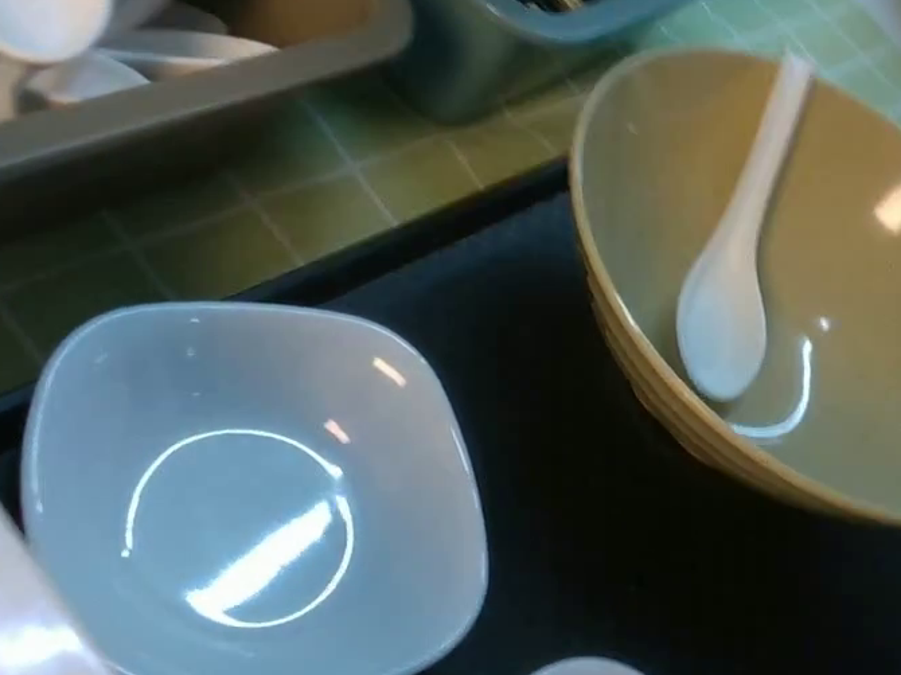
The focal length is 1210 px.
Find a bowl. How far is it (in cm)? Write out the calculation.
Location: (253, 515)
Opposite edges: (24, 508), (479, 508)
Apparent size = 479 - 24 = 455 px
True size ~ 12.6 cm
Distance = focal length * true size / apparent size = 1210 * 12.6 / 455 = 33.5 cm
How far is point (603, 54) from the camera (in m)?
0.595
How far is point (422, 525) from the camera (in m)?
0.375
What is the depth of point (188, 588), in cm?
34.1
